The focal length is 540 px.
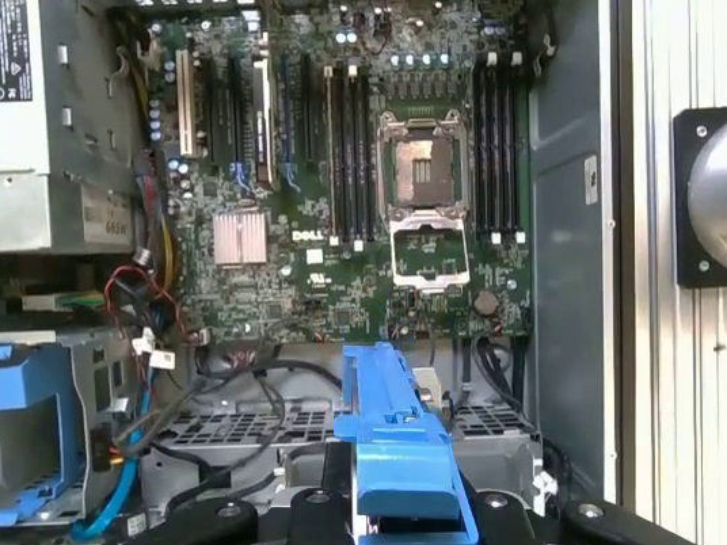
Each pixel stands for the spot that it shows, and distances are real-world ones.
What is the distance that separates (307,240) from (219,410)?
0.569 feet

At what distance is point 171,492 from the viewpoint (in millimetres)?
383

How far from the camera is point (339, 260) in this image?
46.6 cm

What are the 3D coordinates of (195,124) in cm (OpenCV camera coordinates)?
(-14.3, -12.6, 45.8)

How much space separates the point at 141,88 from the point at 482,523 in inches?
17.83

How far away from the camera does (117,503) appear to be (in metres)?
0.325

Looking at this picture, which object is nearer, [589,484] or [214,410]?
[589,484]

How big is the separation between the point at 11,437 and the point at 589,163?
43.6cm

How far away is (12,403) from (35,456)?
0.289 feet

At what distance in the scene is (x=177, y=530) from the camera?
0.096 meters

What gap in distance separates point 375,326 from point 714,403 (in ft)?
1.093

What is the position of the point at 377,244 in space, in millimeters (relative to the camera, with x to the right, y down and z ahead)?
(12, -24, 466)

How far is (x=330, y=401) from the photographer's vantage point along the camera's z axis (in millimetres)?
479

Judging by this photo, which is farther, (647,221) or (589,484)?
(647,221)

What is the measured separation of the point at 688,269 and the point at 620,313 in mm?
228

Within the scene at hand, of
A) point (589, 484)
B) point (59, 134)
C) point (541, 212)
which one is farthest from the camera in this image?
point (541, 212)

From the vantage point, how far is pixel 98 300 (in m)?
0.401

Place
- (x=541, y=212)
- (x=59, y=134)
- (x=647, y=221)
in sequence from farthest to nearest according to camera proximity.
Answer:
(x=647, y=221) > (x=541, y=212) > (x=59, y=134)

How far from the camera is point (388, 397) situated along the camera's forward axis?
16.4 centimetres

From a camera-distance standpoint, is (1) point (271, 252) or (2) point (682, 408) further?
(2) point (682, 408)

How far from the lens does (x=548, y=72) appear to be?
437mm

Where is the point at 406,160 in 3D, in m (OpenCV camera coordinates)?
(0.036, -0.095, 0.465)

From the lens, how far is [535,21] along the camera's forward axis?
0.454 metres
